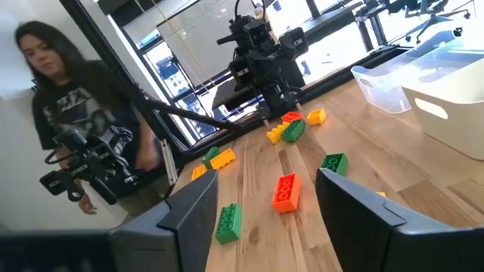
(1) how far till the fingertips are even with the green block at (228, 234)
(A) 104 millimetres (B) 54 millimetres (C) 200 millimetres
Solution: C
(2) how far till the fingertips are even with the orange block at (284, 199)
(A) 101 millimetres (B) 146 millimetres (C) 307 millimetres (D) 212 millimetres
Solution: D
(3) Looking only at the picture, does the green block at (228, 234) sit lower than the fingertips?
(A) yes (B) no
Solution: A
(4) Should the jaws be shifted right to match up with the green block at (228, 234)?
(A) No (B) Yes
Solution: A
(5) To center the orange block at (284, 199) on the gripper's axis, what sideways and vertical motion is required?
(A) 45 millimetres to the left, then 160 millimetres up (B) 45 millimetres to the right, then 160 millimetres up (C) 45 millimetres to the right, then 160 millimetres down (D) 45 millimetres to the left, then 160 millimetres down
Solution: C
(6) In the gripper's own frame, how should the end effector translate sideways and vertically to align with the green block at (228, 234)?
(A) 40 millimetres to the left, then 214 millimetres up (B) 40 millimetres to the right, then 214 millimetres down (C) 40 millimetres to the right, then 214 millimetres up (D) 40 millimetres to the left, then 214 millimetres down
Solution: D
